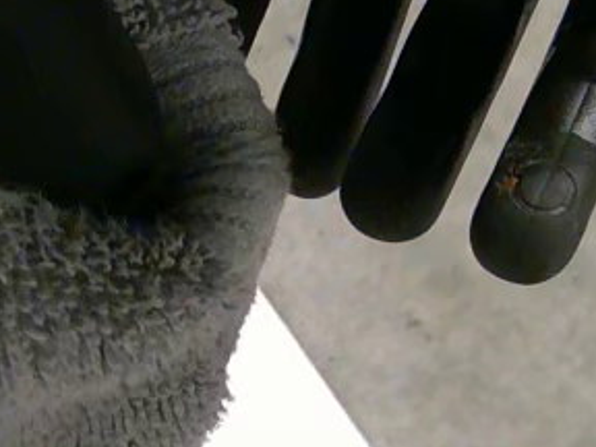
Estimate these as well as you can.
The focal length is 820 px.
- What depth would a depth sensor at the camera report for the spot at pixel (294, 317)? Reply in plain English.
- 0.791 m or so.
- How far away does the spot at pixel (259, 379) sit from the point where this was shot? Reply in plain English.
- It's 0.686 m away.
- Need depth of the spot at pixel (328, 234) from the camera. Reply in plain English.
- 0.767 m, roughly.
